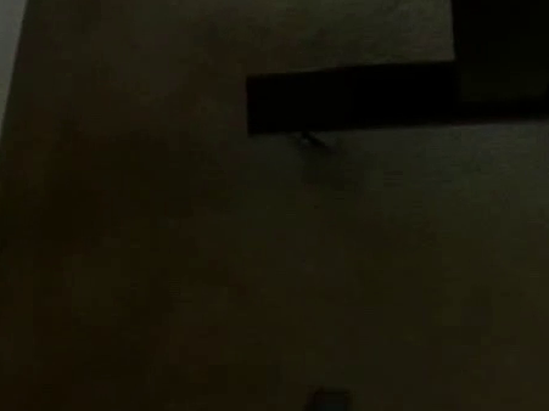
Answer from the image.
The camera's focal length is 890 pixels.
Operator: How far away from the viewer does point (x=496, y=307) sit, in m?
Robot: 1.16 m
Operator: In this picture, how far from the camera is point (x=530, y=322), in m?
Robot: 1.15 m
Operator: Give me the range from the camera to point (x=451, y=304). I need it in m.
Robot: 1.18 m
